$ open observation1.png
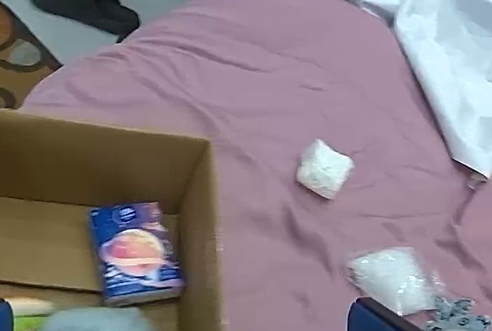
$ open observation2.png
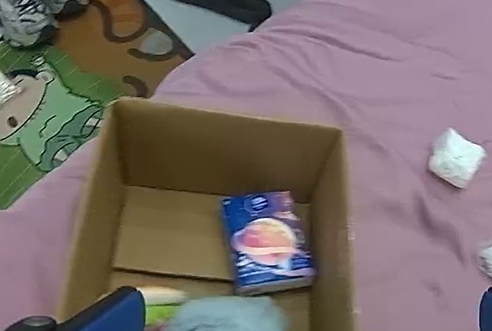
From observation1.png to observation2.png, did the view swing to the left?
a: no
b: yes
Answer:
b
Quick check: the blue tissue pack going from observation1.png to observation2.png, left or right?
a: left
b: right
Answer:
b
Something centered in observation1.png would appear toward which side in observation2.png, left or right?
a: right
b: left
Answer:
a
